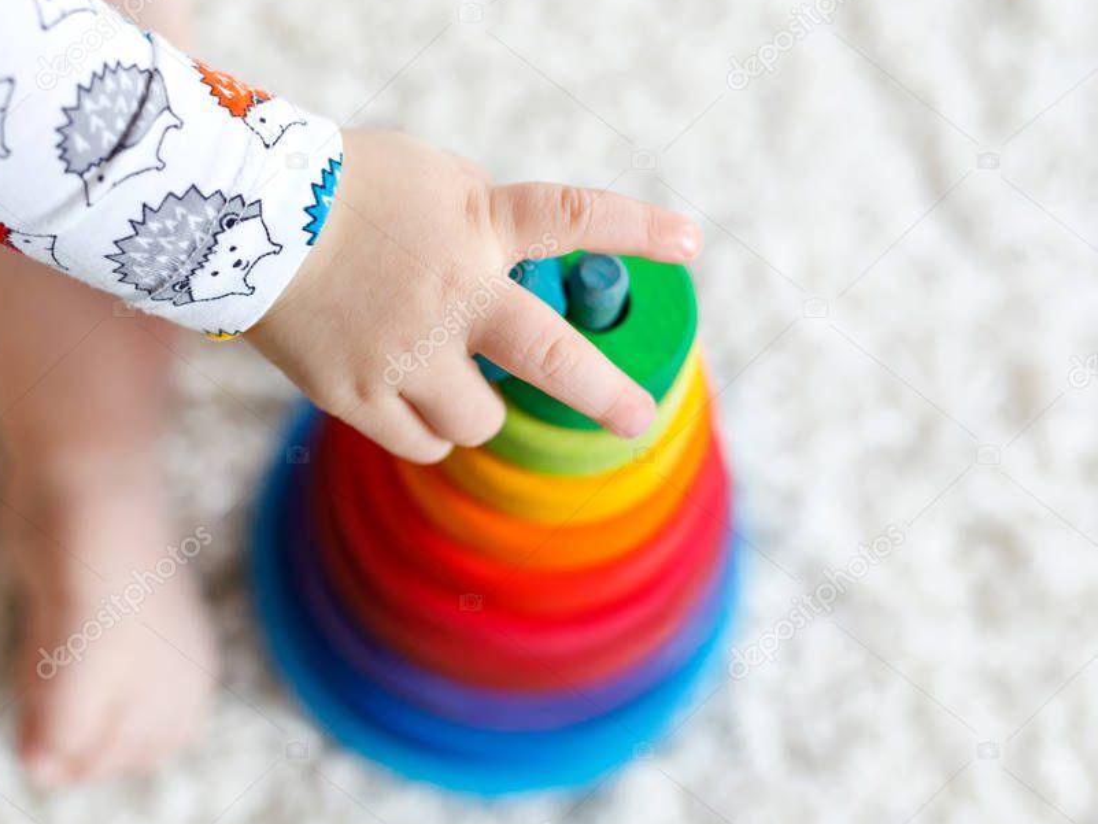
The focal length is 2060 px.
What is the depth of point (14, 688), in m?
0.591
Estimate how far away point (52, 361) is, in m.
0.567
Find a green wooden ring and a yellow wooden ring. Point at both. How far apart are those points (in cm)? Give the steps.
Green wooden ring: pixel (584, 446), depth ≈ 50.8 cm
Yellow wooden ring: pixel (558, 536), depth ≈ 52.8 cm
Difference in the image plane ≈ 2.4 cm
Depth difference = 52.8 - 50.8 = 2.0 cm
Straight-line distance = √(difference in the image plane² + depth difference²) = √(2.4² + 2.0²) = 3.1 cm
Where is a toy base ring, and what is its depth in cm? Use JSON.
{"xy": [420, 757], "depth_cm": 56.2}
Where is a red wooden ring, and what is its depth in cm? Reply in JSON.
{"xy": [510, 647], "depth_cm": 53.6}
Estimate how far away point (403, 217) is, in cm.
48.2
